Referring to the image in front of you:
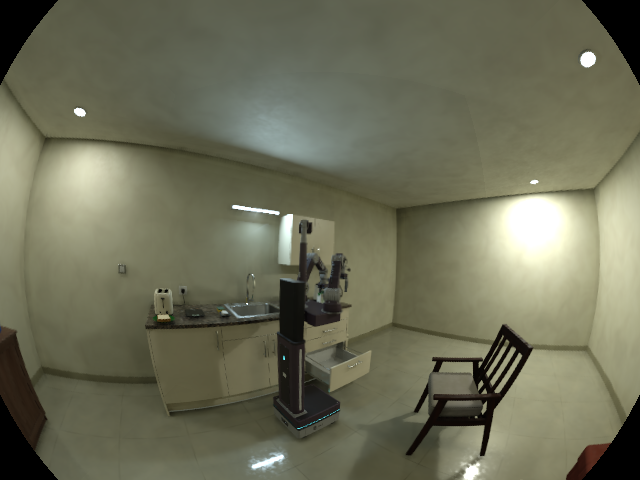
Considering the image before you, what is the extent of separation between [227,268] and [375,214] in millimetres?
2714

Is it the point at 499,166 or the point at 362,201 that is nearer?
the point at 499,166

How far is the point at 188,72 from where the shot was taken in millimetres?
816

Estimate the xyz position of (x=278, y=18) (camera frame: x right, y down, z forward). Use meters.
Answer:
(-0.185, -0.985, 0.571)

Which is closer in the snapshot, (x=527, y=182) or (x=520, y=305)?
(x=527, y=182)

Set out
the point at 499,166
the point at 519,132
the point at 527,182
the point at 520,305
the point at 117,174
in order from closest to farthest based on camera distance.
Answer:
1. the point at 519,132
2. the point at 117,174
3. the point at 499,166
4. the point at 527,182
5. the point at 520,305

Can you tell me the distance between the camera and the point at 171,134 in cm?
145.9

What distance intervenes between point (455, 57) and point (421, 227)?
347.6 centimetres

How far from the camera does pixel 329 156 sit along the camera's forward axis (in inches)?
83.09

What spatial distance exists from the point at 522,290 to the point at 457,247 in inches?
56.10

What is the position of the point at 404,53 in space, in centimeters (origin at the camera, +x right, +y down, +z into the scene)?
(43.1, -95.2, 73.7)

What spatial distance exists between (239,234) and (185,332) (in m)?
1.203

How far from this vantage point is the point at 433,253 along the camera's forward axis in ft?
11.777

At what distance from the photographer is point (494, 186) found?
2300 mm

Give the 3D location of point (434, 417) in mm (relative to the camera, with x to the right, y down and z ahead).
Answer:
(728, 1128, 888)

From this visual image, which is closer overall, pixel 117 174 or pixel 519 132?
pixel 519 132

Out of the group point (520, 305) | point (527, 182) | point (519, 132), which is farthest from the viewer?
point (520, 305)

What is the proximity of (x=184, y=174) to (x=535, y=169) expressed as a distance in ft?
12.915

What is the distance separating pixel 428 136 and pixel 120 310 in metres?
3.244

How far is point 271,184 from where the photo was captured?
97.90 inches

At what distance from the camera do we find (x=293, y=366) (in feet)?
4.126

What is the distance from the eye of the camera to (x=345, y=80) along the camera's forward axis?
1.015 metres

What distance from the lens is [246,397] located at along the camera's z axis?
63.64 inches
